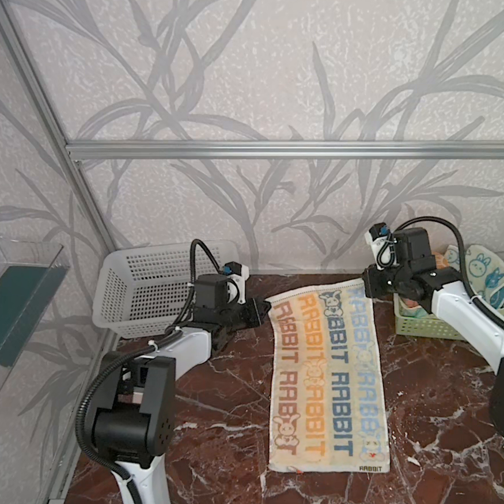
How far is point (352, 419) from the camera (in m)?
0.95
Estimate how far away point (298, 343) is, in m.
1.09
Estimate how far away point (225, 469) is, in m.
0.89
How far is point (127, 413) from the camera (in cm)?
53.8
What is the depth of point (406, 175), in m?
1.06
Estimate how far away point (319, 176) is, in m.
1.06
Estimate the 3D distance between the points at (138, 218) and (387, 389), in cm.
78.8
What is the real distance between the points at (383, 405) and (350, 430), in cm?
9.9
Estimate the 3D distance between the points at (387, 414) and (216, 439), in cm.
38.6
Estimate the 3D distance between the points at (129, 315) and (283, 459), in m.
0.58
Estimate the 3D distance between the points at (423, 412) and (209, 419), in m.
0.49
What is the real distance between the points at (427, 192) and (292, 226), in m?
0.37
